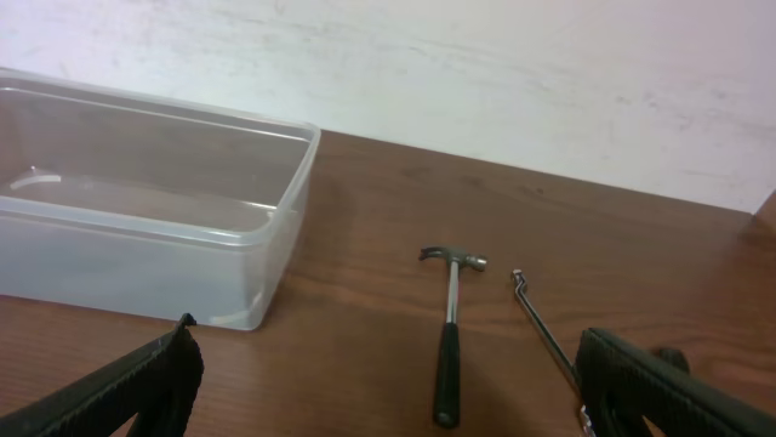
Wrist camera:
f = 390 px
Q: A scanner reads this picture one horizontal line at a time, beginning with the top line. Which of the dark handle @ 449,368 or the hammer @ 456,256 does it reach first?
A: the hammer
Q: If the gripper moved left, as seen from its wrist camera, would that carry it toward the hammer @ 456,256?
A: no
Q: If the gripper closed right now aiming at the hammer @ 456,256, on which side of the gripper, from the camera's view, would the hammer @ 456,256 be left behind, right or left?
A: right
